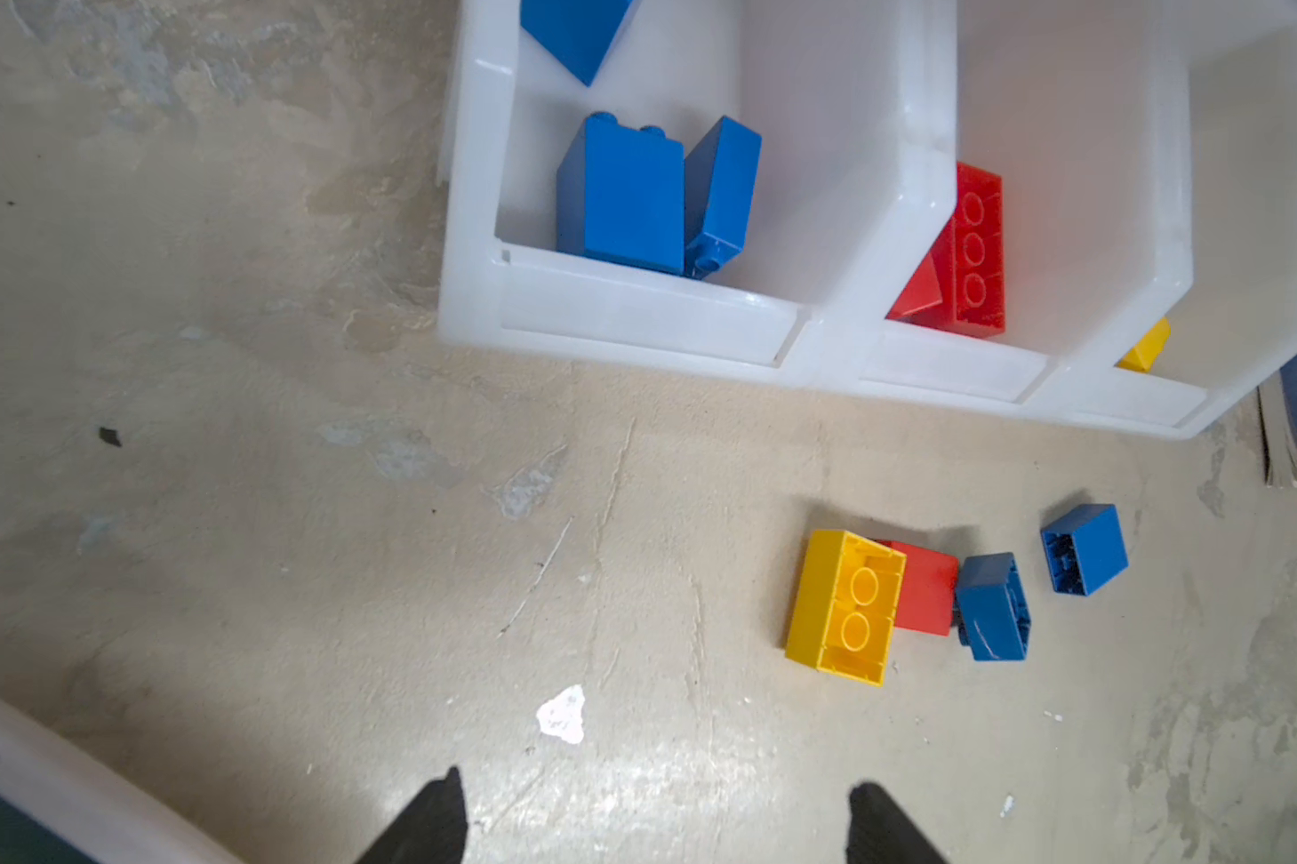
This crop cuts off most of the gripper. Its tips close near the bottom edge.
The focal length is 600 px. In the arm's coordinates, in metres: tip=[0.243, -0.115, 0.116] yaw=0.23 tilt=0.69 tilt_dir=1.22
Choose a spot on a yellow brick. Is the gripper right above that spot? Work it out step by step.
Yellow brick: pixel (850, 578)
Going straight down, the gripper lands at: (512, 679)
Offset right in the image ≈ 0.119 m
Offset up in the image ≈ 0.028 m
Image right, in the arm's axes = (cos(yaw), sin(yaw)) = (cos(0.23), sin(0.23)) = (0.974, 0.228)
Image up, in the arm's axes = (-sin(yaw), cos(yaw)) = (-0.228, 0.974)
Move = offset right × image right + offset up × image up = 0.119 × (0.974, 0.228) + 0.028 × (-0.228, 0.974) = (0.110, 0.054) m
Goal = tip + move = (0.243, -0.115) + (0.110, 0.054) = (0.353, -0.061) m
Length of the move = √(0.110² + 0.054²) = 0.123 m
Lined up (within 0.02 m)? 0.123 ≥ 0.02, so no
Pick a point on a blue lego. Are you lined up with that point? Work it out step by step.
Blue lego: pixel (1081, 541)
Going straight down, the gripper lands at: (512, 679)
Offset right in the image ≈ 0.270 m
Offset up in the image ≈ 0.039 m
Image right, in the arm's axes = (cos(yaw), sin(yaw)) = (cos(0.23), sin(0.23)) = (0.974, 0.228)
Image up, in the arm's axes = (-sin(yaw), cos(yaw)) = (-0.228, 0.974)
Move = offset right × image right + offset up × image up = 0.270 × (0.974, 0.228) + 0.039 × (-0.228, 0.974) = (0.254, 0.100) m
Goal = tip + move = (0.243, -0.115) + (0.254, 0.100) = (0.497, -0.015) m
Length of the move = √(0.254² + 0.100²) = 0.273 m
Lined up (within 0.02 m)? 0.273 ≥ 0.02, so no
